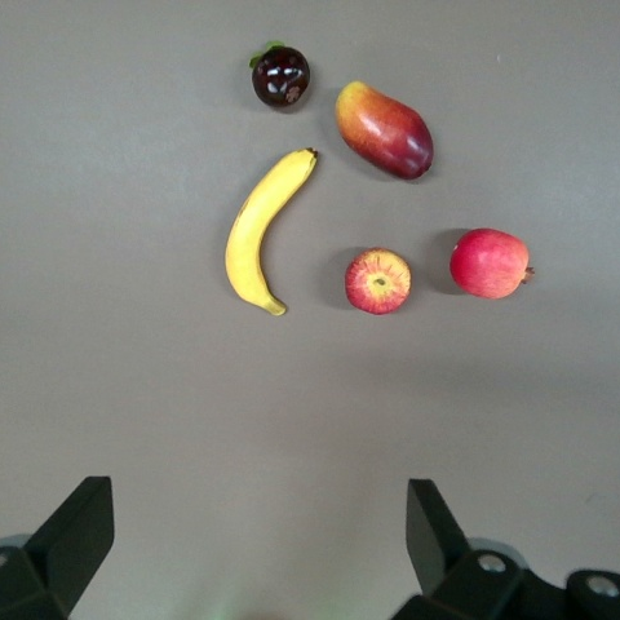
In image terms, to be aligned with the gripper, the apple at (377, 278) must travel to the left.
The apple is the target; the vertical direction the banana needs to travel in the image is down.
